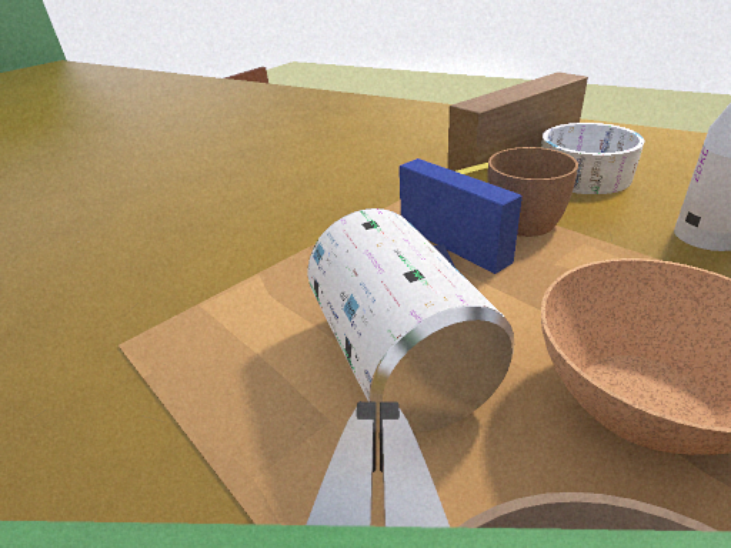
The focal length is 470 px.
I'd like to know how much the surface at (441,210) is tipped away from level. around 90°
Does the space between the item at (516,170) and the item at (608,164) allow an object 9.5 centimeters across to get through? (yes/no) no
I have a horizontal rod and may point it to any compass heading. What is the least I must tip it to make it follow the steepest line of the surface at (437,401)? around 90°
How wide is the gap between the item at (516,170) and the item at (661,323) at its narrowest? around 10.0 centimeters
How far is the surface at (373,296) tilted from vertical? around 55°
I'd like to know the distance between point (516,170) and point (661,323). around 18.7 centimeters
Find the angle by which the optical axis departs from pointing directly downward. around 55°
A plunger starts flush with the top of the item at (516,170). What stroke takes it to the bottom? around 4.8 centimeters
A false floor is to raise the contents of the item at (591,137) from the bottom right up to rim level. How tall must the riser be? around 3.4 centimeters
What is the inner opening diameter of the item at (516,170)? around 6.2 centimeters
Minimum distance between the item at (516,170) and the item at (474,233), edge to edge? around 2.4 centimeters
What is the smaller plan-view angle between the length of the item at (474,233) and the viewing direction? around 36°
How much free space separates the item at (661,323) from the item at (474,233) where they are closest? around 7.0 centimeters
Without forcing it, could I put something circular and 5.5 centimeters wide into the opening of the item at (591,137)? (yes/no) yes
